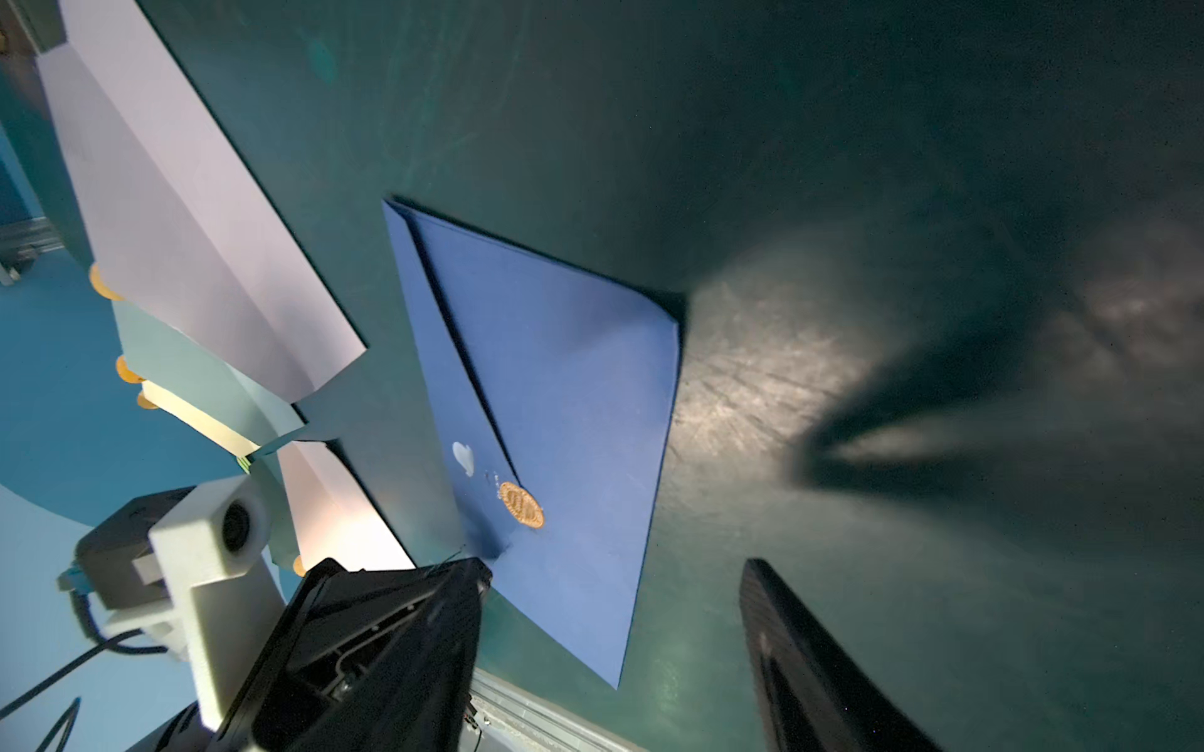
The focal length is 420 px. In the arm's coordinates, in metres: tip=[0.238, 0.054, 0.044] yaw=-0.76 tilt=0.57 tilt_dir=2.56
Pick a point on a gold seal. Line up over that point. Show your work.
Gold seal: pixel (522, 506)
Where the gripper would land: (677, 472)
Offset right in the picture: about -0.069 m
Offset up in the picture: about -0.060 m
Picture right, in the arm's axes = (cos(yaw), sin(yaw)) = (cos(-0.76), sin(-0.76)) = (0.725, -0.689)
Picture up, in the arm's axes = (-sin(yaw), cos(yaw)) = (0.689, 0.725)
Move = offset right * picture right + offset up * picture up = -0.069 * (0.725, -0.689) + (-0.060) * (0.689, 0.725) = (-0.091, 0.004) m
Goal = tip + move = (0.238, 0.054) + (-0.091, 0.004) = (0.147, 0.058) m
Distance to move = sqrt((-0.091)^2 + 0.004^2) = 0.091 m
Already lined up (within 0.02 m)? 0.091 >= 0.02, so no
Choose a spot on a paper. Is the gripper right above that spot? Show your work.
Paper: pixel (572, 402)
Where the gripper would land: (677, 472)
Offset right in the picture: about -0.037 m
Offset up in the picture: about 0.009 m
Picture right, in the arm's axes = (cos(yaw), sin(yaw)) = (cos(-0.76), sin(-0.76)) = (0.725, -0.689)
Picture up, in the arm's axes = (-sin(yaw), cos(yaw)) = (0.689, 0.725)
Move = offset right * picture right + offset up * picture up = -0.037 * (0.725, -0.689) + 0.009 * (0.689, 0.725) = (-0.021, 0.032) m
Goal = tip + move = (0.238, 0.054) + (-0.021, 0.032) = (0.217, 0.086) m
Distance to move = sqrt((-0.021)^2 + 0.032^2) = 0.038 m
Lined up (within 0.02 m)? 0.038 >= 0.02, so no
